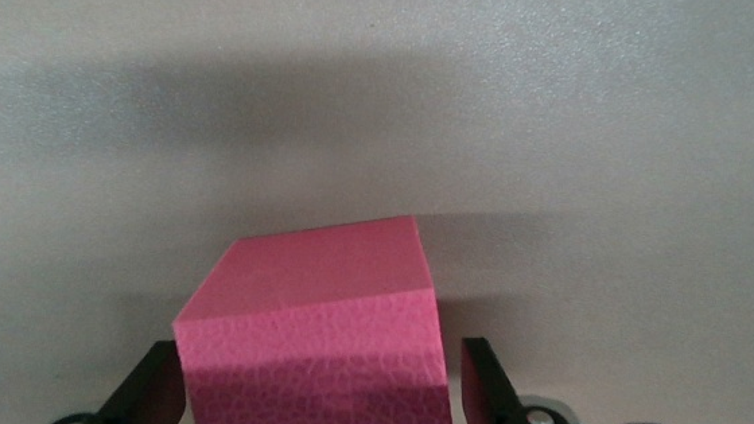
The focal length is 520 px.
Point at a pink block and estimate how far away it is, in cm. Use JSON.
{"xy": [307, 334], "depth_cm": 11.8}
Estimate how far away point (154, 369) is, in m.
0.132
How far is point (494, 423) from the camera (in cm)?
11.5
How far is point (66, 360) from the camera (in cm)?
18.6
